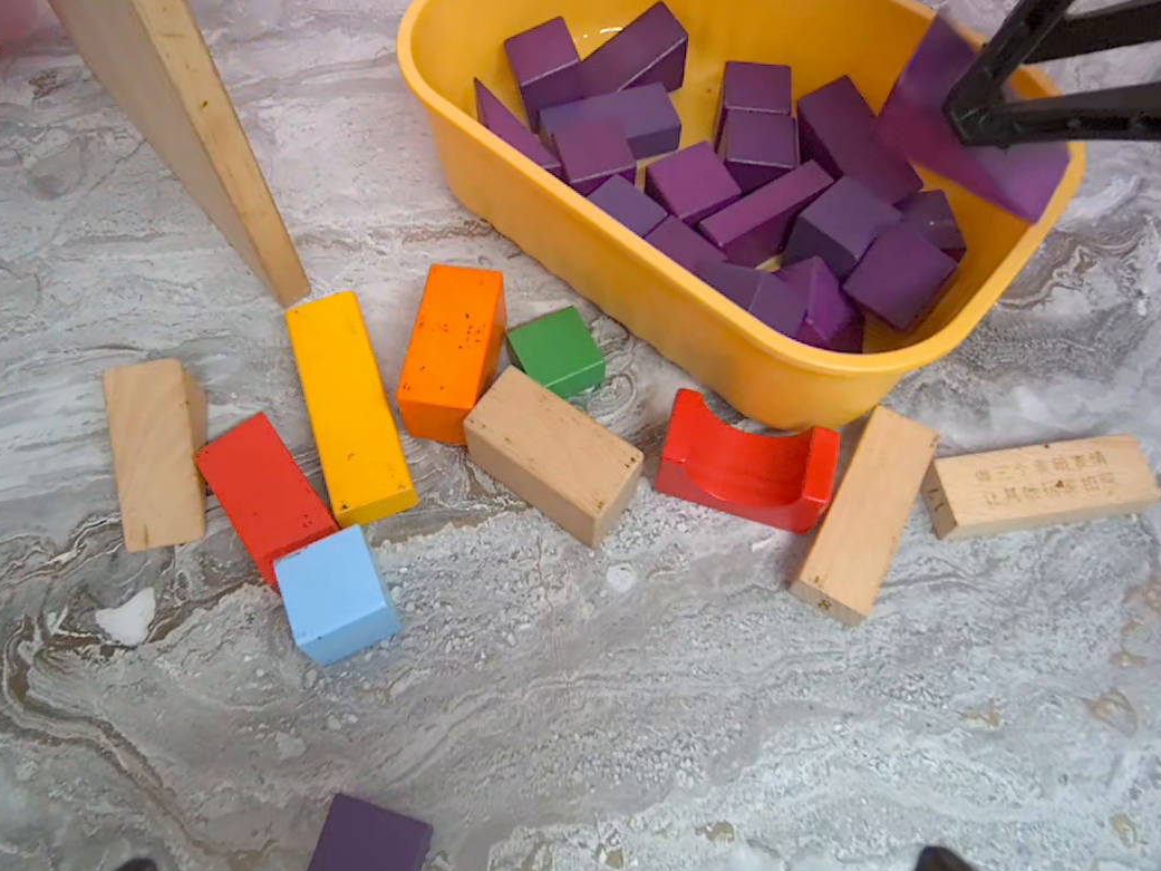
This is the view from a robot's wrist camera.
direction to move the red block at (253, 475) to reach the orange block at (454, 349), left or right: right
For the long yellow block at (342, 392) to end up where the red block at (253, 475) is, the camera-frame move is 3 cm left, 3 cm down and 1 cm back.
